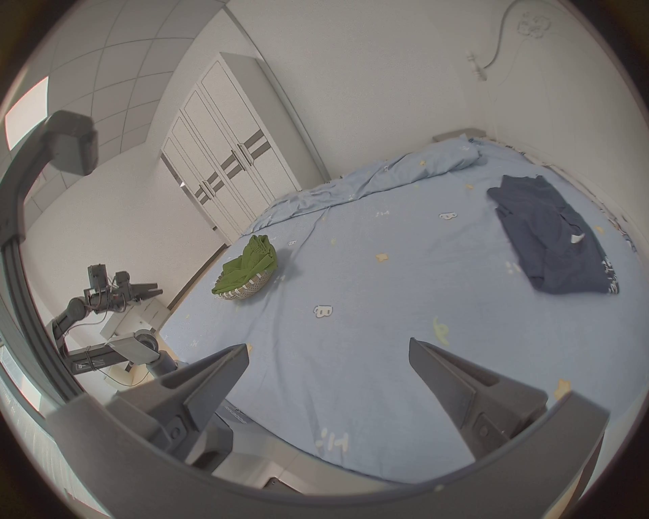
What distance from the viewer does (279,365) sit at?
327 millimetres

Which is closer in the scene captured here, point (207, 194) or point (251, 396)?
point (251, 396)

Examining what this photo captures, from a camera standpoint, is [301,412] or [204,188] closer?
[301,412]

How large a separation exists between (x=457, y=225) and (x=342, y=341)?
1.327 feet

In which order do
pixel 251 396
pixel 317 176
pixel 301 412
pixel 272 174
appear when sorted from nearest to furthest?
1. pixel 301 412
2. pixel 251 396
3. pixel 272 174
4. pixel 317 176

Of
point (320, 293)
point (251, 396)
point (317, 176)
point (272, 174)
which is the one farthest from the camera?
point (317, 176)

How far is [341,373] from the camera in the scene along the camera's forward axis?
265 millimetres

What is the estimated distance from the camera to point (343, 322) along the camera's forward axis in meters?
0.344

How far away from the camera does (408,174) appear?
69.5 cm

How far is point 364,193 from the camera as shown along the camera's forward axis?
791mm

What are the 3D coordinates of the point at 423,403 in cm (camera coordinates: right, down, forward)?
(13.4, 19.4, 17.5)

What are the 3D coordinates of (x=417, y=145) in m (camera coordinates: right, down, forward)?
(0.859, -1.045, 1.307)

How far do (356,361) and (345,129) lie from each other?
1.850 metres

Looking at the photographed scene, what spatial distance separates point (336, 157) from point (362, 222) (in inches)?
55.46

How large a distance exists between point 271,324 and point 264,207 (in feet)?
5.309

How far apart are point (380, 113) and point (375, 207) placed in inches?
50.26

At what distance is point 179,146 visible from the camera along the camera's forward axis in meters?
1.479

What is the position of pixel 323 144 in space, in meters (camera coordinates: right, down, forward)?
(-0.002, -1.189, 1.610)

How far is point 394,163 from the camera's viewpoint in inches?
31.29

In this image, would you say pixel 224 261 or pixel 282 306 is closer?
pixel 282 306

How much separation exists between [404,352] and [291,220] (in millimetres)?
936

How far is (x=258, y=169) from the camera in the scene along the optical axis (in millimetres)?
1480

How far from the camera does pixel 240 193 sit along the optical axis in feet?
5.722
